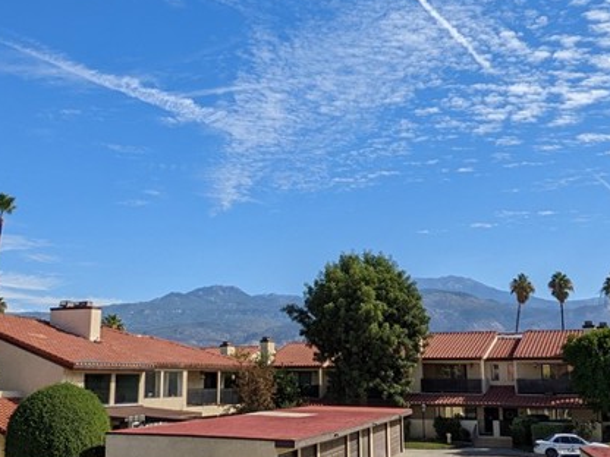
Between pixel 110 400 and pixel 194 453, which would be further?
pixel 110 400

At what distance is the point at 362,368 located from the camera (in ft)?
183

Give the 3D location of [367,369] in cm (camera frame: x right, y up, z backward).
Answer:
(446, -1019, -5564)

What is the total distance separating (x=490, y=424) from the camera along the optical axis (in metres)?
60.0

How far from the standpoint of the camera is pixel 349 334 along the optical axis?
56.0 meters

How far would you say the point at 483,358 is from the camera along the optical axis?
203 feet

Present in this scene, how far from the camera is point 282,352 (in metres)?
70.7

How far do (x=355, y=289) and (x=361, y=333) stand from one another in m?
3.22

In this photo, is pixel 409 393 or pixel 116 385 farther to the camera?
pixel 409 393

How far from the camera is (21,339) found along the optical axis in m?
38.1

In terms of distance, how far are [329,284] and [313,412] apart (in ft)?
58.7

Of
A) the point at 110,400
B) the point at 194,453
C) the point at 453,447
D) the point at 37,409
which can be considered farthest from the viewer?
the point at 453,447

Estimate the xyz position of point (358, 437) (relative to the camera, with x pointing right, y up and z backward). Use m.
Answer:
(2.65, -10.46, -38.80)

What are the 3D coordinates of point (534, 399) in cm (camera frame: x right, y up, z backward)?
(1726, -1285, -5854)

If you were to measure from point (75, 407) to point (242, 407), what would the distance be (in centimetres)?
1994

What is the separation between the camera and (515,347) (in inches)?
2507

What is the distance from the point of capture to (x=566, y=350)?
53712mm

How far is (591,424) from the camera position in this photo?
54551mm

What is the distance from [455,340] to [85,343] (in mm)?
35048

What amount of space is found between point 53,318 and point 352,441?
21.2 metres

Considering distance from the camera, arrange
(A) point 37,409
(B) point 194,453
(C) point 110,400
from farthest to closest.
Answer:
(C) point 110,400
(A) point 37,409
(B) point 194,453

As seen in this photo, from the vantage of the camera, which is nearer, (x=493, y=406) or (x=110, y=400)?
(x=110, y=400)

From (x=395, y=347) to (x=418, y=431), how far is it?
851 cm
